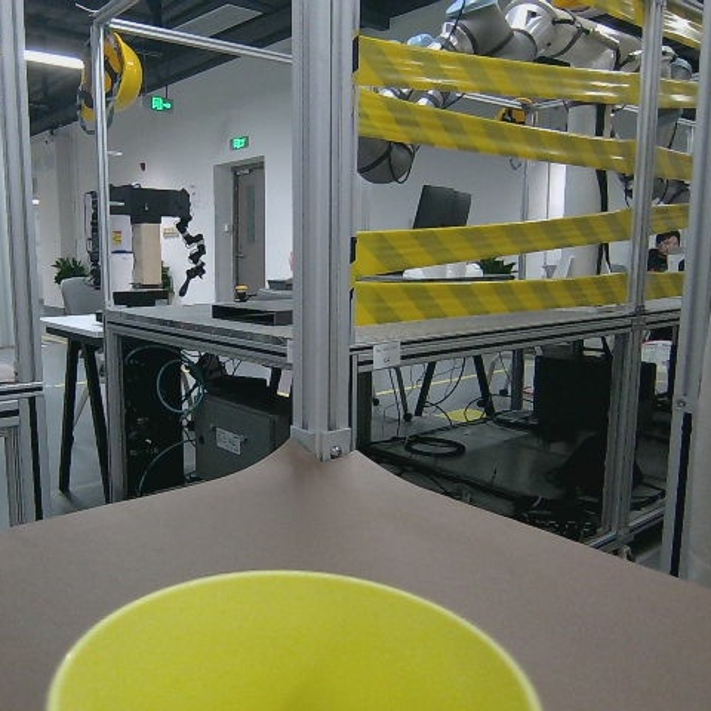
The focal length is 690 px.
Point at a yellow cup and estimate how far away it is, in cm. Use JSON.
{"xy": [264, 640], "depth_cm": 18.6}
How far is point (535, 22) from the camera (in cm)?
183.0
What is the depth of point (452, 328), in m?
1.552
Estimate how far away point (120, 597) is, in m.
0.329
